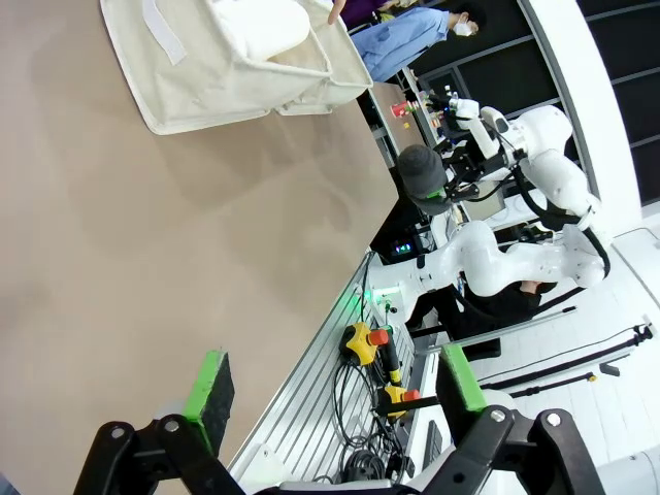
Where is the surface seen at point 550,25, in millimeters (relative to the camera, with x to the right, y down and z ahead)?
(2359, -2436, 2970)

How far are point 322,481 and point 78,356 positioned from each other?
0.574 metres

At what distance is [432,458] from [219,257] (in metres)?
0.955

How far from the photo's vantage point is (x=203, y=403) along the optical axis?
0.115 metres

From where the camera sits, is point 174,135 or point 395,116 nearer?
point 174,135

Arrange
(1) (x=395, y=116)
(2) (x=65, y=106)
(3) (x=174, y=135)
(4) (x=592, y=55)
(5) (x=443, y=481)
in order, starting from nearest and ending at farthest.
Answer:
(5) (x=443, y=481)
(2) (x=65, y=106)
(3) (x=174, y=135)
(1) (x=395, y=116)
(4) (x=592, y=55)

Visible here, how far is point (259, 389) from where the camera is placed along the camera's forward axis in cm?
39.5

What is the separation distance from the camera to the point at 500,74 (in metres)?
3.737

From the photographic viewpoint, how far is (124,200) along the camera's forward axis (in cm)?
31.2

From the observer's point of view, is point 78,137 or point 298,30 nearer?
point 78,137

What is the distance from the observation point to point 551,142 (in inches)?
25.35

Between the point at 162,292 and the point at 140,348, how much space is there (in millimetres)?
60

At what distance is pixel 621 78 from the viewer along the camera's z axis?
2.818 metres

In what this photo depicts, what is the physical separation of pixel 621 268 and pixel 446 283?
3.263 meters

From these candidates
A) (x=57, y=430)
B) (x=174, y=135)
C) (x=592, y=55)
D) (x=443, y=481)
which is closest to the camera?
(x=443, y=481)

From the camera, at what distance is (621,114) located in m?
2.985

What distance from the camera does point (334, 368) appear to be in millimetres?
818

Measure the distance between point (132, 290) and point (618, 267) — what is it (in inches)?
163.27

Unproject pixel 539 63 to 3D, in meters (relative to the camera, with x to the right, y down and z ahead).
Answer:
(2.437, -2.198, 3.464)

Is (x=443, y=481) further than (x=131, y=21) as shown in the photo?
No

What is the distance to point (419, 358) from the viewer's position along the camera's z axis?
1.323 metres

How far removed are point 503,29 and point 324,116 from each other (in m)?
4.055

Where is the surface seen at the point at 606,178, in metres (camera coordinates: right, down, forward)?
(3.104, -0.831, 3.320)
